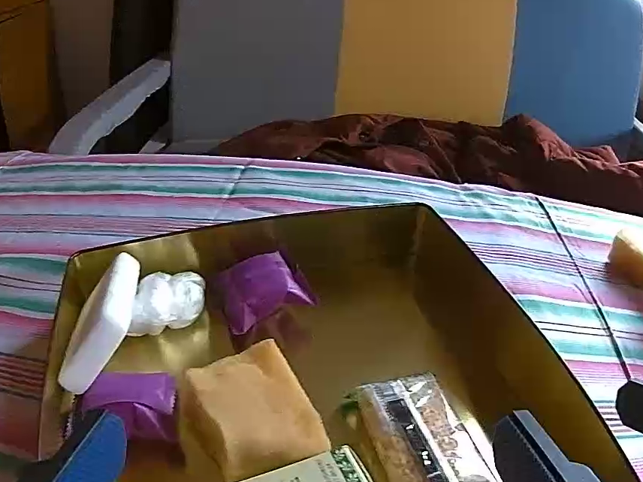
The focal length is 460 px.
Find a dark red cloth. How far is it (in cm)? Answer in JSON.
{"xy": [461, 149], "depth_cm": 82.5}
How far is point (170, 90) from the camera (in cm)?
96.2
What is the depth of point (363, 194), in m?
0.467
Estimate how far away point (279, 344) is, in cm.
30.8
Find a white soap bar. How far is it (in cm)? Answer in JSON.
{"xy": [101, 321], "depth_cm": 22.5}
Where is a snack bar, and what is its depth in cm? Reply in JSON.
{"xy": [431, 449], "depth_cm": 22.1}
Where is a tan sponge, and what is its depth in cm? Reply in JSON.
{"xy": [252, 419], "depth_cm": 22.3}
